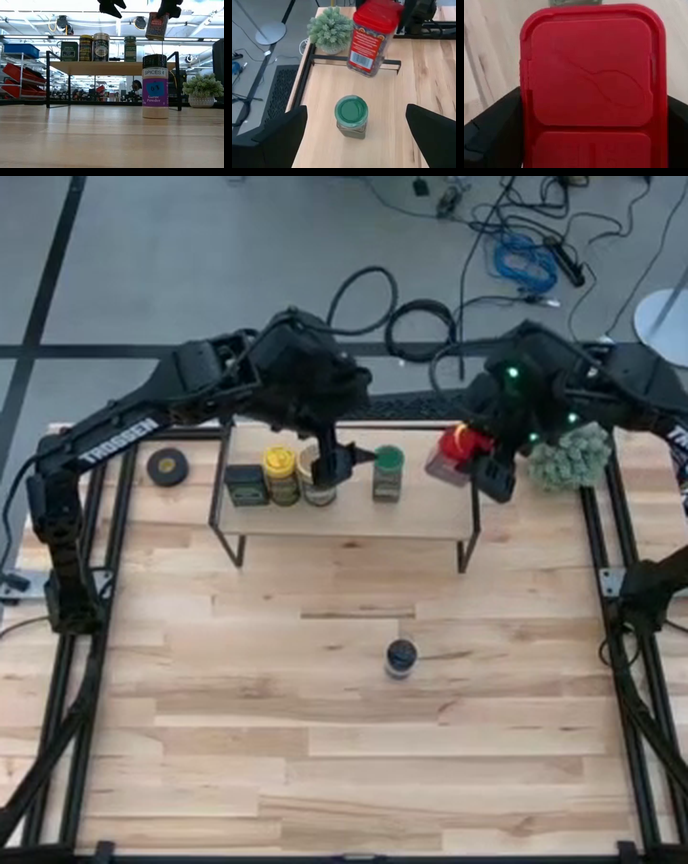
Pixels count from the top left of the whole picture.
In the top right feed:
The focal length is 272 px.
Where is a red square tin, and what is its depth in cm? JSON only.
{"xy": [592, 98], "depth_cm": 8.5}
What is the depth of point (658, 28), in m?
0.08
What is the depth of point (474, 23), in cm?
44.8
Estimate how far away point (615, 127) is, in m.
0.09
